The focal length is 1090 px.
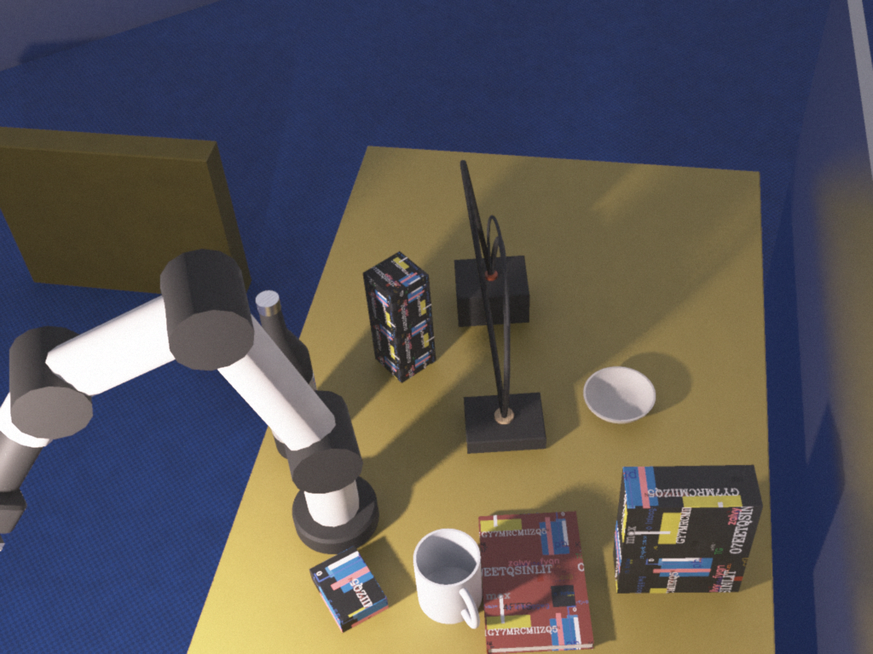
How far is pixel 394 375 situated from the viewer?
1.696 meters

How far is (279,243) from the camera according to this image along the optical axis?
323.7 cm

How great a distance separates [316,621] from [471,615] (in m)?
0.216

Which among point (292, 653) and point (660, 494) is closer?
point (660, 494)

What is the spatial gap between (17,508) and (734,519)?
0.851 meters

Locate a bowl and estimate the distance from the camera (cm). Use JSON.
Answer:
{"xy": [619, 394], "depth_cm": 164.4}

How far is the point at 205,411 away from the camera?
281.0cm

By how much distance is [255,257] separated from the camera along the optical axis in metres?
3.200

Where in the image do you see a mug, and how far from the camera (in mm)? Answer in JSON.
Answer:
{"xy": [448, 567], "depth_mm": 1459}

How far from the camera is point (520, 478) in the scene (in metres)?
1.555

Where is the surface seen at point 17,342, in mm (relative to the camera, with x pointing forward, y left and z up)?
(1273, 488, -18)

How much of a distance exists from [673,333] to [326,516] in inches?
24.98

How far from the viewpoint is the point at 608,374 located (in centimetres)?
165.5

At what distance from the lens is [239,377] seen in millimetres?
1226

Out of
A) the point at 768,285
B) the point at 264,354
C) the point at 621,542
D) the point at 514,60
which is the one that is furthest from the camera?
the point at 514,60

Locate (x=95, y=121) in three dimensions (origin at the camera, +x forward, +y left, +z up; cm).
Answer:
(371.3, 115.7, 69.9)

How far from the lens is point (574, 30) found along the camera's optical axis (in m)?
3.931

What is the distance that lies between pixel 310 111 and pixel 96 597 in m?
1.845
